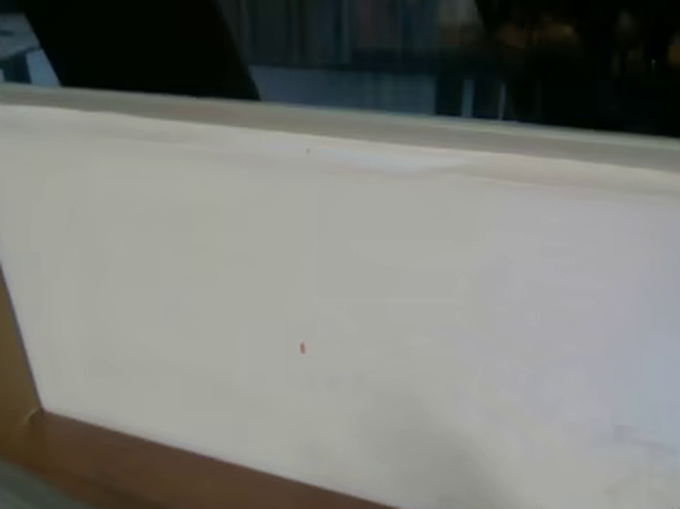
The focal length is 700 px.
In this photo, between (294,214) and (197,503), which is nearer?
(294,214)

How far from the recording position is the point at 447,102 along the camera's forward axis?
1.802 ft

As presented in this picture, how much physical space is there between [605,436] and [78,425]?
1.902 ft

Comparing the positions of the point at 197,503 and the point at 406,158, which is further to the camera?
the point at 197,503

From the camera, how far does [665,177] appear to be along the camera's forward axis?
478 mm

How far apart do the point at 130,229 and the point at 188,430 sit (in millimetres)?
238

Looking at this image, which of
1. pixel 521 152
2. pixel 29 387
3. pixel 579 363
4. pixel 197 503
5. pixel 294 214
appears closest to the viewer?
pixel 521 152

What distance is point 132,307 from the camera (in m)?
0.701

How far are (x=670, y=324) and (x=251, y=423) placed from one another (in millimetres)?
407

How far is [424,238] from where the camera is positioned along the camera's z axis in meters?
0.553

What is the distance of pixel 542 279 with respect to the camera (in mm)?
532

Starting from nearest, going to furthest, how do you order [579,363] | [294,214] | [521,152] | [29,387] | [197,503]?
[521,152] < [579,363] < [294,214] < [197,503] < [29,387]

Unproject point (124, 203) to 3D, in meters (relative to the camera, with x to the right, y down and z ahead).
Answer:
(-0.200, -0.046, 0.646)

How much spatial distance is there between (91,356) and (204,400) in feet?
0.463

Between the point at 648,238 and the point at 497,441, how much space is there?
22.5 cm

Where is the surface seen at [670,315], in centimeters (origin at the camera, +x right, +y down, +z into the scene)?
(23.8, 4.5, 50.8)

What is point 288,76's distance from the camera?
0.585 meters

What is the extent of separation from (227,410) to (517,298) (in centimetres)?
33.1

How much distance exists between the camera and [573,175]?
1.637 feet

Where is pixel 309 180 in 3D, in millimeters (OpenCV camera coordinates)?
(-25, -59, 568)

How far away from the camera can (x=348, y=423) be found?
665 millimetres

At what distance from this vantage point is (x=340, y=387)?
0.649 m

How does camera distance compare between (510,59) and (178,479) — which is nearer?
(510,59)
